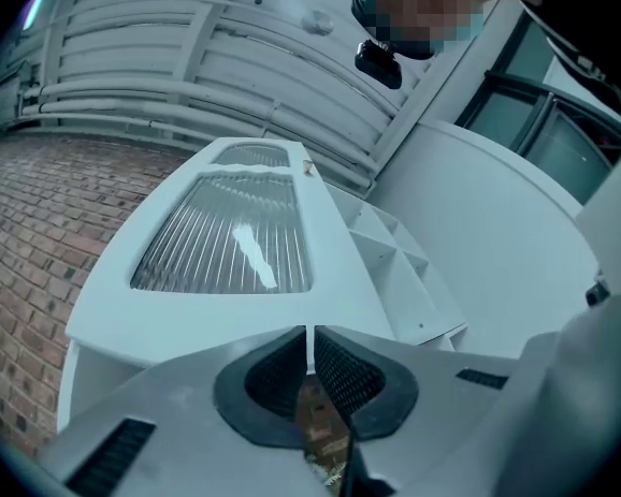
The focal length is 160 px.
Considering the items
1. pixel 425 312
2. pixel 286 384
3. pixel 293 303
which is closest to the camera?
pixel 286 384

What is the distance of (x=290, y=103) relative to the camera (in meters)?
1.090

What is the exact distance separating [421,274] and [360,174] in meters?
1.003

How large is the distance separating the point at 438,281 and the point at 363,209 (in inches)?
19.32

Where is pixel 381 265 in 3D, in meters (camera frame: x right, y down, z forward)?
(0.274, 0.066, 0.595)

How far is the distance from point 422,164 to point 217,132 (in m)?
1.587

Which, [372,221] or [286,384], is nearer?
[286,384]

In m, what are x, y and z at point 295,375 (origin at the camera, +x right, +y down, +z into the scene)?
(-0.009, 0.079, 0.086)

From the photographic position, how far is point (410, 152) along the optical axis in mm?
1215

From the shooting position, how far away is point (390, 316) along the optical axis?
51.2cm

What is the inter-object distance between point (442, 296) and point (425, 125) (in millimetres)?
1476

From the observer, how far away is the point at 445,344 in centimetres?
34.1

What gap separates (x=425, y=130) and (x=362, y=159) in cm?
69.7

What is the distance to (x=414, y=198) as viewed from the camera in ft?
3.790

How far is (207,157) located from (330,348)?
43.4 centimetres

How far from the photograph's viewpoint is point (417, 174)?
3.763 feet

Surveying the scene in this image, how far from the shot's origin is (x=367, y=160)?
3.971 feet

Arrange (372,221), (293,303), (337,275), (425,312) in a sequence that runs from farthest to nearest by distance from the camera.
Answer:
(372,221) > (425,312) > (337,275) > (293,303)

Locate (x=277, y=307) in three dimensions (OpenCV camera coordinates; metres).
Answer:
(-0.026, 0.048, 0.125)

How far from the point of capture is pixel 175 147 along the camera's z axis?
84.7cm

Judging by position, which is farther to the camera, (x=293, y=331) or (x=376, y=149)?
(x=376, y=149)

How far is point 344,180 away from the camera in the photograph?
134.6cm

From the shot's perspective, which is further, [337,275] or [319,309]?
[337,275]
